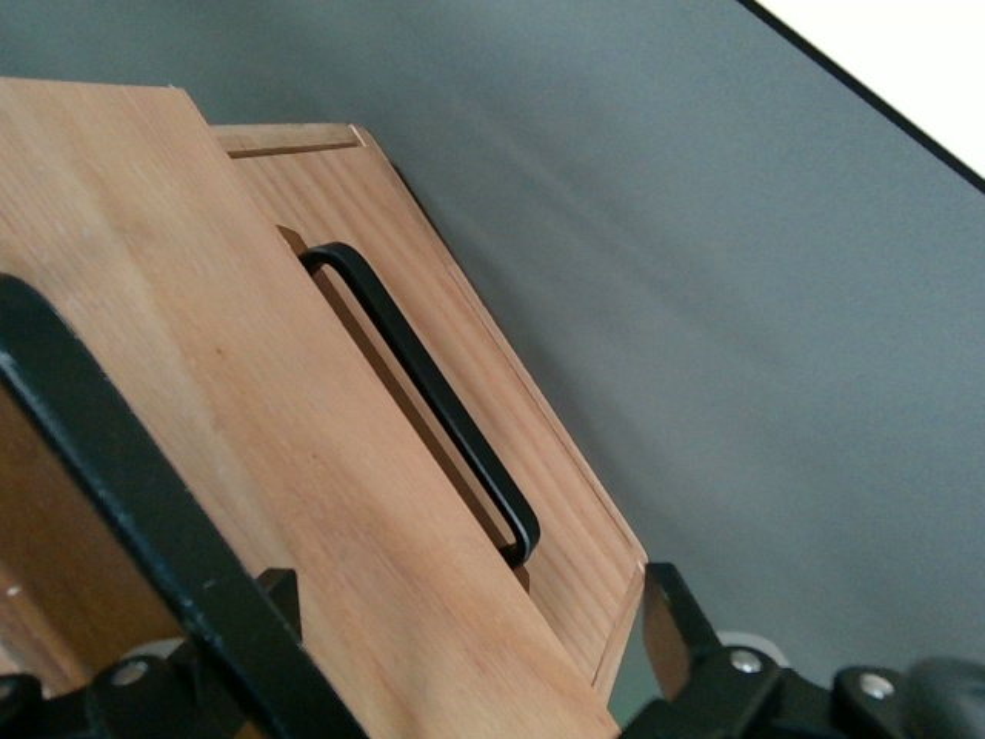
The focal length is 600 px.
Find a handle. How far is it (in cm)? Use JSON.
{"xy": [336, 254], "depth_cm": 25.0}
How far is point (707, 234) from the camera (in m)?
0.31
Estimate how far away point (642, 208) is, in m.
0.32
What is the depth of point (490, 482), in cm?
25.9
